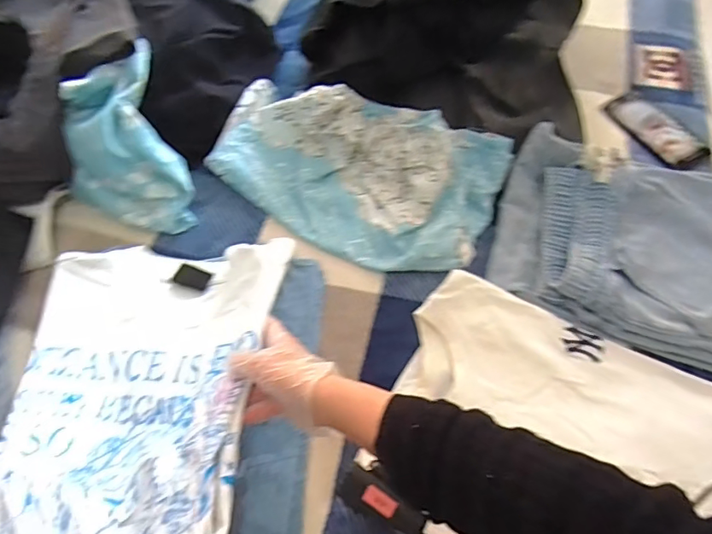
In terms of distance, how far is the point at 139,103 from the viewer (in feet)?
2.11

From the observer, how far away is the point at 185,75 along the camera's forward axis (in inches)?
27.04

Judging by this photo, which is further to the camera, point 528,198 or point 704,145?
point 704,145

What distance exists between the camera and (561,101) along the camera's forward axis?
70.2 centimetres

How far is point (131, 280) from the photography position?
2.034 feet

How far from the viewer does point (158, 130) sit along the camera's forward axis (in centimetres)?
65.8

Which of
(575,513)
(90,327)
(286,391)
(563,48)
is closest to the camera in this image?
(575,513)

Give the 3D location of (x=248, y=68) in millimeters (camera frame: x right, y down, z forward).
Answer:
(-159, -294, 743)

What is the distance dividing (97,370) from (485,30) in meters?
0.63

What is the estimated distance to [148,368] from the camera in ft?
1.84

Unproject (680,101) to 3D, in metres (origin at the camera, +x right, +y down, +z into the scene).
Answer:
(0.486, -0.247, 0.750)

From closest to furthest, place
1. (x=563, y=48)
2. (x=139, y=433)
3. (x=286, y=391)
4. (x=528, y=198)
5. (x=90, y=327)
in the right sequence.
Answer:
(x=286, y=391)
(x=139, y=433)
(x=90, y=327)
(x=528, y=198)
(x=563, y=48)

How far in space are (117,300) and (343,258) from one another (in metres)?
0.28

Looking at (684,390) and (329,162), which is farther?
(329,162)

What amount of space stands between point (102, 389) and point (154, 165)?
11.01 inches

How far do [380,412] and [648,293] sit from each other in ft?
1.28

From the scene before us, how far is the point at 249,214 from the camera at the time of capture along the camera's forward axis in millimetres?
697

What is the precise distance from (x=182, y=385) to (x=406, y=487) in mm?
294

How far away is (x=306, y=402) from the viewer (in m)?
0.42

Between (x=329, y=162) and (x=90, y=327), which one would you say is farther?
(x=329, y=162)

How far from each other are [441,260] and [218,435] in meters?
0.33

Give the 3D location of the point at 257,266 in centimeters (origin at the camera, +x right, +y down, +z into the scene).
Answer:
(-10.9, 0.0, 55.7)

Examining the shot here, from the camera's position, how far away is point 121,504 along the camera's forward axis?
0.48 meters
